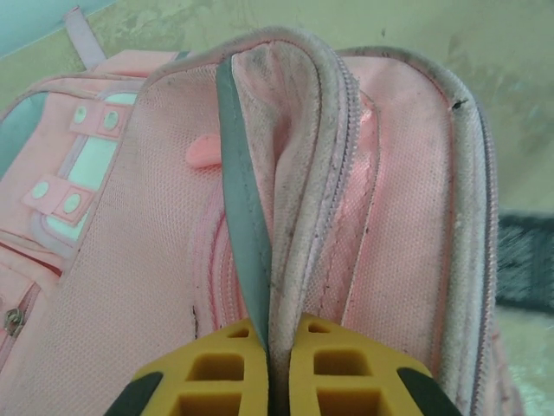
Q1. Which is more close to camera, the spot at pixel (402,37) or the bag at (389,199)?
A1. bag at (389,199)

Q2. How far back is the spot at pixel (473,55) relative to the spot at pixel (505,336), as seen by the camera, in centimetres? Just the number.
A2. 11.4

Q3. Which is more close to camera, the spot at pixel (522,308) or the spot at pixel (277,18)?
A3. spot at pixel (522,308)

